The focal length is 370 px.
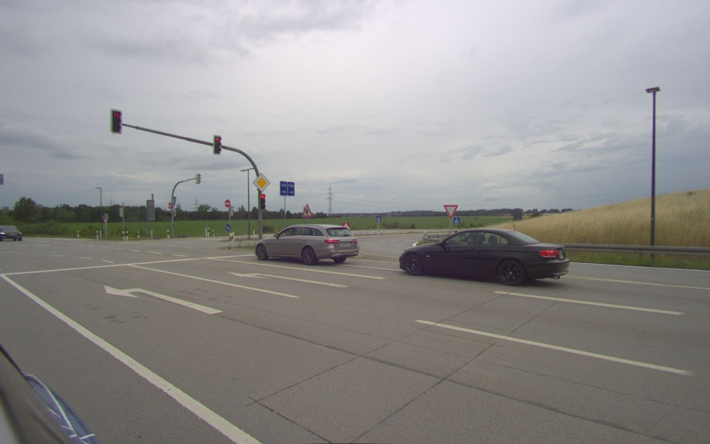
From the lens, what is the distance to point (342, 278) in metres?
10.3

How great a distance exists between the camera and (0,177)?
37703mm

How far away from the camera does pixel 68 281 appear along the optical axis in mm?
10124

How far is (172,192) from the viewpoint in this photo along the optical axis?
41246 millimetres

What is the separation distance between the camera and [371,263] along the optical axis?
14.4m

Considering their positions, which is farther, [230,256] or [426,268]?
[230,256]

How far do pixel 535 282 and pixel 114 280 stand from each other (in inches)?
443

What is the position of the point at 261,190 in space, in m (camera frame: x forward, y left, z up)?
(22.60, 5.40, 1.79)

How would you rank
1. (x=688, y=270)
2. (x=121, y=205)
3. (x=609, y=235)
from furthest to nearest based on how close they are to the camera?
(x=121, y=205), (x=609, y=235), (x=688, y=270)

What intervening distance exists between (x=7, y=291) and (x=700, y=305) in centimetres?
1446

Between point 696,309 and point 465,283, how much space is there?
425cm

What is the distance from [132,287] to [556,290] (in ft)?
32.4

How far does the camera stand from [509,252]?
8.87 meters

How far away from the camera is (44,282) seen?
32.1ft

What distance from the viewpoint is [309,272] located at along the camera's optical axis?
1163 cm

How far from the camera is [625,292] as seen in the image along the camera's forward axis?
8044 mm

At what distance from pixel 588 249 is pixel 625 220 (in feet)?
24.5

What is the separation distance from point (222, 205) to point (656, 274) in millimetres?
32709

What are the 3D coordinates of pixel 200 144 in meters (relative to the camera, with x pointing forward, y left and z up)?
(19.95, 8.08, 4.02)

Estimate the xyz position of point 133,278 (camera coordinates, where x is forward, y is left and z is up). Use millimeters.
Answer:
(10452, 6124, -1584)

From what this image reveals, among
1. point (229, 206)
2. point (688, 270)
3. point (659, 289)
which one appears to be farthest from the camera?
point (229, 206)

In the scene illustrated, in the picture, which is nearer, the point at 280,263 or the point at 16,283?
the point at 16,283
